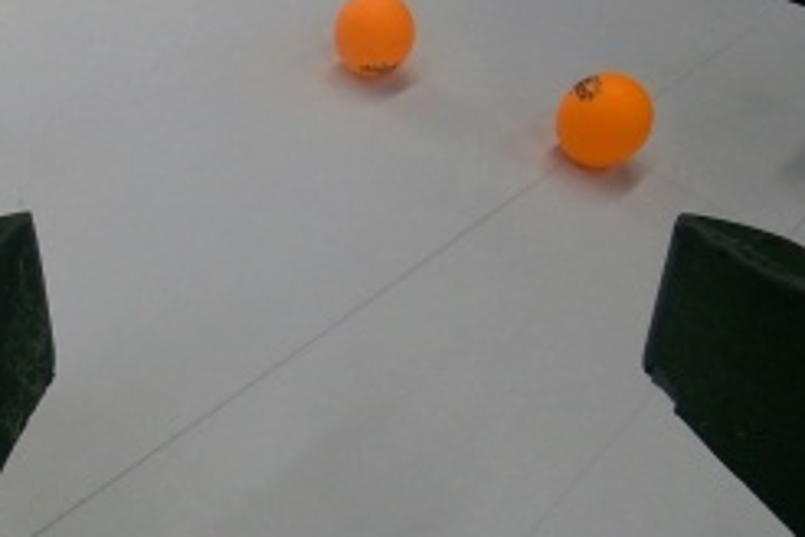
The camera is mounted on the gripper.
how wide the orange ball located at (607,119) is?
1.5 in
